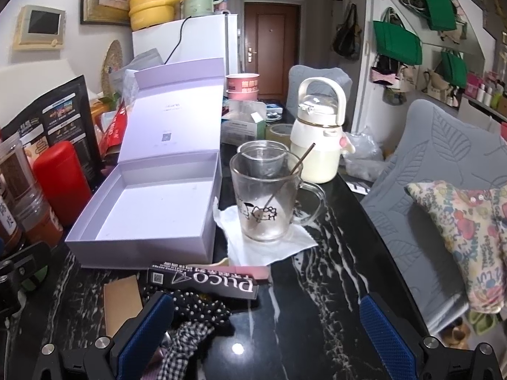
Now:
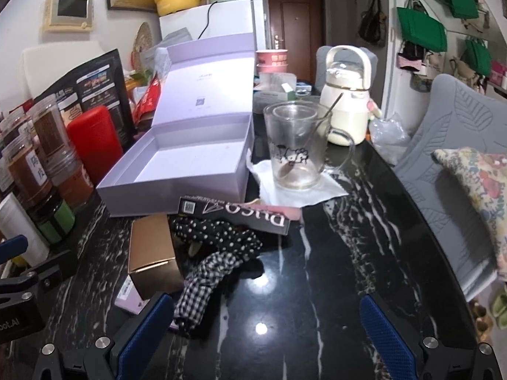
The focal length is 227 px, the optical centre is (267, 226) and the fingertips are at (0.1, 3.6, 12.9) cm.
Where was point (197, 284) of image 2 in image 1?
[173, 359]
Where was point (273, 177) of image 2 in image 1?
[241, 229]
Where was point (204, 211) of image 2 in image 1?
[173, 282]
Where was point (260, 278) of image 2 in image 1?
[232, 343]
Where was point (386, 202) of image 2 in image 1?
[356, 250]
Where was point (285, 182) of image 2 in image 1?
[253, 235]
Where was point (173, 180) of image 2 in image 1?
[139, 241]
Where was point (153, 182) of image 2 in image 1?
[119, 241]
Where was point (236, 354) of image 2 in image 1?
out of view
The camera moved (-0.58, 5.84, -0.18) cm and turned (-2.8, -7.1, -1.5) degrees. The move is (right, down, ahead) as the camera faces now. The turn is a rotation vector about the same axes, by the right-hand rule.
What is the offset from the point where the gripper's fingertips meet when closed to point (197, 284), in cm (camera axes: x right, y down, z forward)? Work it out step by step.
Match in image 1: (173, 359)
Lens distortion: too large to triangulate
Estimated depth ≈ 17.9 cm
Right of the camera ≈ -5.8 cm
Down from the camera ≈ 4.8 cm
From the fingertips = (right, down, depth) - fingertips = (-5.8, 4.8, 17.9) - (0.1, 3.6, 12.9) = (-5.9, 1.2, 5.0) cm
Between the fingers? no
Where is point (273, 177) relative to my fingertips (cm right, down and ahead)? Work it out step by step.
Match in image 1: (241, 229)
Lens distortion: small
Without the rotation = (241, 229) rotated by (2.8, 7.1, 1.5) degrees = (269, 218)
Shift in y = 218 - 177 = 41 px
Pixels from centre = 218 - 226 = -8 px
Depth = (focal length · move down - pixels from centre · move ahead) / shift = (227 · 5.84 - (-8) · (-0.18)) / 41 = (1325.68 - 1.44) / 41 = 1324.24 / 41 = 32.3 cm
Right of the camera = (x - centre x) · depth / focal length = (273 - 267) · 32.3 / 227 = 0.9 cm
Down from the camera = (y - centre y) · depth / focal length = (177 - 226) · 32.3 / 227 = -7.0 cm
From the fingertips = (right, down, depth) - fingertips = (0.9, -7.0, 32.3) - (0.1, 3.6, 12.9) = (0.8, -10.6, 19.4) cm
Between the fingers? no
